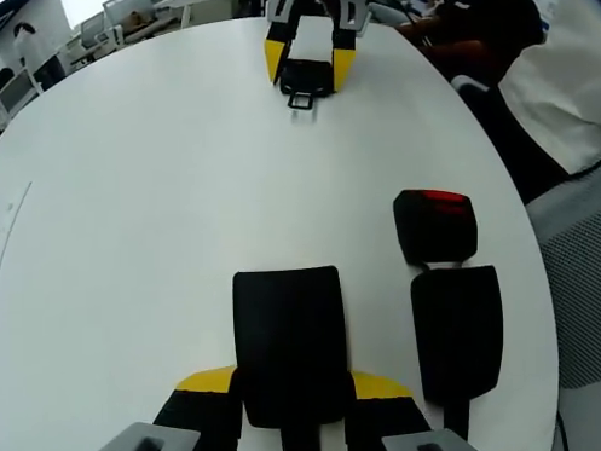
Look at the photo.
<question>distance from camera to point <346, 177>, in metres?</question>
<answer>0.185 m</answer>
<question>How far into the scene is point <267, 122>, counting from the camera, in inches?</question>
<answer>8.4 in</answer>
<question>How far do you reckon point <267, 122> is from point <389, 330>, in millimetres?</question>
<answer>189 mm</answer>
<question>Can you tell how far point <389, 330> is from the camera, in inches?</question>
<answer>5.3 in</answer>
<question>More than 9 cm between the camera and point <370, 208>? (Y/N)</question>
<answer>Y</answer>
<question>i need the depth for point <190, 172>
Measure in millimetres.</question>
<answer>184 mm</answer>
